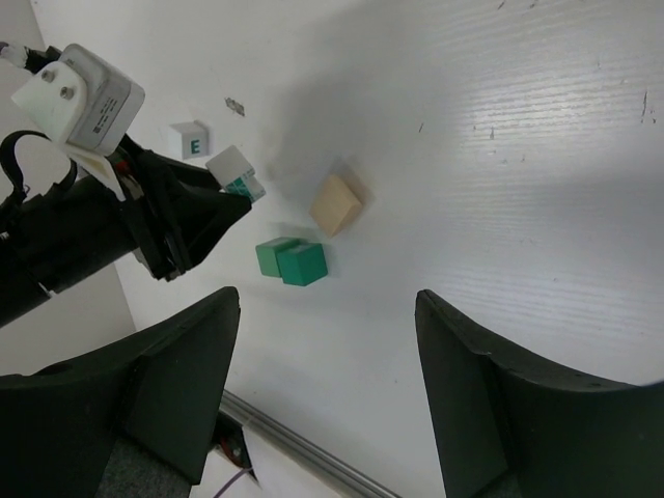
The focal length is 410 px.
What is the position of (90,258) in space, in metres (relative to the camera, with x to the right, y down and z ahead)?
(-0.156, 0.008, 0.251)

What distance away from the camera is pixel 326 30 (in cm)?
28.5

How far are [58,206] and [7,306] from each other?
6.2 cm

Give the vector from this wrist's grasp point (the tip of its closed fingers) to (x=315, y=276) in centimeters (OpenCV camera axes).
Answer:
(-1.6, 0.7, 20.7)

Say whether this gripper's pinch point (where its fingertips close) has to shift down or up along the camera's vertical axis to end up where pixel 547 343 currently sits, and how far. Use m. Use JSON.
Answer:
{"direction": "down", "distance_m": 0.040}

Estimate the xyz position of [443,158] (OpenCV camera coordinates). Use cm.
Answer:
(6.3, -5.4, 25.3)

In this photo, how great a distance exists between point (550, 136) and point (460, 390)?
0.545 ft

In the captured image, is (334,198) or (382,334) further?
(382,334)

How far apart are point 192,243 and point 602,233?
0.859 ft

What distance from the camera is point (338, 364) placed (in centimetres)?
39.6

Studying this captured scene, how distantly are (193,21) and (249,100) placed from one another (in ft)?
0.349

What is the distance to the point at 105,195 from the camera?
0.812ft

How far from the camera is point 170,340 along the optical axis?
93 millimetres

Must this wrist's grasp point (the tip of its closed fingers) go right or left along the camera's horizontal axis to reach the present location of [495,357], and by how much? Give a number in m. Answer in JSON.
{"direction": "right", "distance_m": 0.038}

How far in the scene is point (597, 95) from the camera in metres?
0.189

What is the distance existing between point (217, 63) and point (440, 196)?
260 mm

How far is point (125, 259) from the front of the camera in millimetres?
766

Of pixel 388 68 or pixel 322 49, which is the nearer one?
pixel 388 68

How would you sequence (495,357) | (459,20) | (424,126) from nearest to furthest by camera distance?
(495,357) < (459,20) < (424,126)

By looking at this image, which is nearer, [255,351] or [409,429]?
[409,429]

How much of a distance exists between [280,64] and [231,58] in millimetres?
68

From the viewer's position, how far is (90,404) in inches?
2.46

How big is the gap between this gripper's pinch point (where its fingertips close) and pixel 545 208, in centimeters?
14.2

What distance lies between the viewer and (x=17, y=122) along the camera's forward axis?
27.35 inches

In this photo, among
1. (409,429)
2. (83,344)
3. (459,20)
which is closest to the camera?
(459,20)

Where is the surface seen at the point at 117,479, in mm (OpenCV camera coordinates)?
(-41, 43, 73)

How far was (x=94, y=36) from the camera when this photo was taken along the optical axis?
1.830 ft
